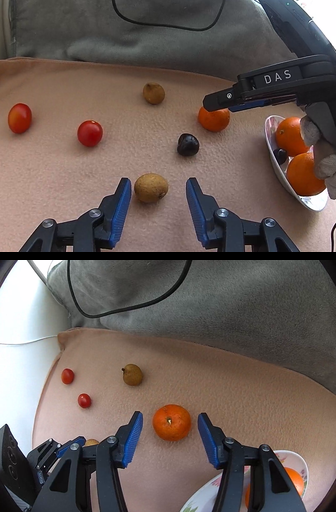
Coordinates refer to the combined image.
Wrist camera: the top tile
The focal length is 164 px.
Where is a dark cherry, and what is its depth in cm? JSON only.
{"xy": [187, 144], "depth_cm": 16.2}
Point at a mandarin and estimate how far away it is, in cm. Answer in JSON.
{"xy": [214, 119], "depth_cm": 18.7}
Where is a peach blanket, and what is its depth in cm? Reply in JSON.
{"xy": [55, 170], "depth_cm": 12.3}
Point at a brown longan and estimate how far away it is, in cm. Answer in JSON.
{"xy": [151, 187], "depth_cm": 12.0}
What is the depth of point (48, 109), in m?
0.161
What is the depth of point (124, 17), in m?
0.146
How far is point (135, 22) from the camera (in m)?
0.152
